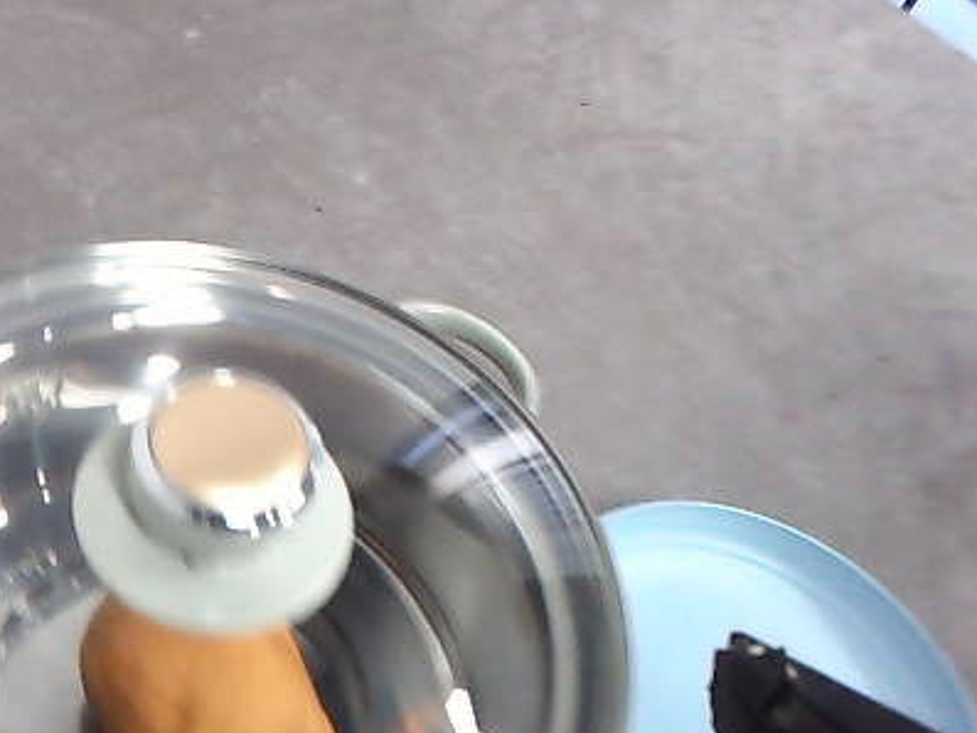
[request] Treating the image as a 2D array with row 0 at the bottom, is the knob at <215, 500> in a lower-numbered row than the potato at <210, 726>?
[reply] No.
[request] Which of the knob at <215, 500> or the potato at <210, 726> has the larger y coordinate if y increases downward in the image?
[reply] The potato.
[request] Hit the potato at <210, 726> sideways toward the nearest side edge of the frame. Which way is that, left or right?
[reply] Left.
